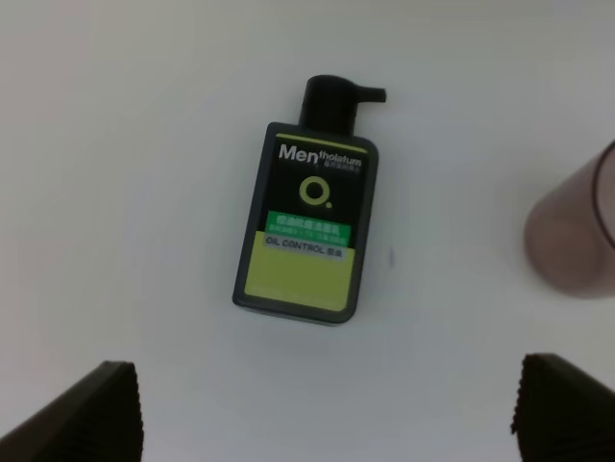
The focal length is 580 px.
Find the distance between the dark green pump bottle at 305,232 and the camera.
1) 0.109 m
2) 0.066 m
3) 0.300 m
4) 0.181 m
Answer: 3
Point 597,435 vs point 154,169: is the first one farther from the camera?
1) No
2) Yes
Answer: 1
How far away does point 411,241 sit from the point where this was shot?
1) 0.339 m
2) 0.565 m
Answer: 1
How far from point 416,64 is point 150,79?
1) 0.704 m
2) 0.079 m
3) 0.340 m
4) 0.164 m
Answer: 4
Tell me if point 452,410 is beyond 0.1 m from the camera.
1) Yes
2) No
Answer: 1
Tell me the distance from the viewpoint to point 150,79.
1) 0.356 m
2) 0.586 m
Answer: 1
